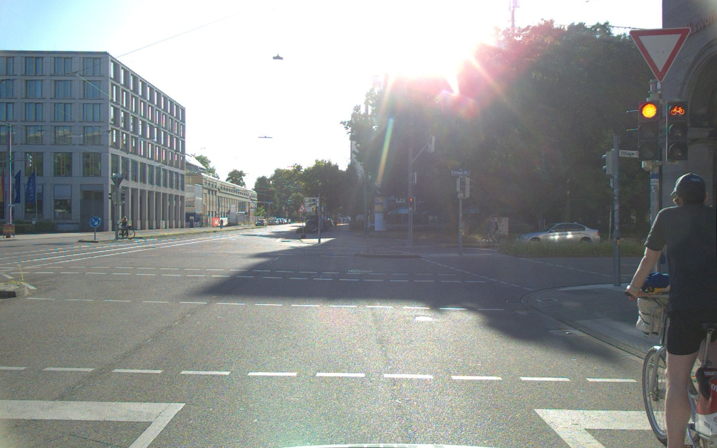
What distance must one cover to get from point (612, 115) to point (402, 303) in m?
42.0

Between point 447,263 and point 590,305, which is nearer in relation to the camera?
point 590,305

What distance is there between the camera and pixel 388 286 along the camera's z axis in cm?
1481

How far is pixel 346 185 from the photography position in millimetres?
78432

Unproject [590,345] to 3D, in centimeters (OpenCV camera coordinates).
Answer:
(299, 158, 799)

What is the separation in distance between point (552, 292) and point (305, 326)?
7081 millimetres

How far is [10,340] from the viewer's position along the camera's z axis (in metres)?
7.50

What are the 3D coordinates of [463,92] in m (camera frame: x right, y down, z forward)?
(7.23, -8.90, 44.17)

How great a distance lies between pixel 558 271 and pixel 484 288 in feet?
16.4

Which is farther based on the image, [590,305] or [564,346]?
[590,305]

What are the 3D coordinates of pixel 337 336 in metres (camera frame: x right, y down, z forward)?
(-0.37, 1.52, 8.27)

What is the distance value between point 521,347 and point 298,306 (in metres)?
4.62

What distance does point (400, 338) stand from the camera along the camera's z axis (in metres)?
8.28

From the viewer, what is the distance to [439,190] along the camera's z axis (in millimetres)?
44774

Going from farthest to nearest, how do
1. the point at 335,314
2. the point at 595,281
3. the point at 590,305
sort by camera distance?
the point at 595,281
the point at 590,305
the point at 335,314

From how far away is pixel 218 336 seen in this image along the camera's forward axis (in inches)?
318

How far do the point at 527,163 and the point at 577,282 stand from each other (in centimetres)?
3001

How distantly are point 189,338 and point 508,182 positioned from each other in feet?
133

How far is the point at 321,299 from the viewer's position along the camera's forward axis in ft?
39.7

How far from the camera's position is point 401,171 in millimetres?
48523

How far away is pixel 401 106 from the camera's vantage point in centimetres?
4805

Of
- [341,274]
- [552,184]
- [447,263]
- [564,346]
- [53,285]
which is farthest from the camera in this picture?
[552,184]

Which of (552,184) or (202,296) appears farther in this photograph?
(552,184)
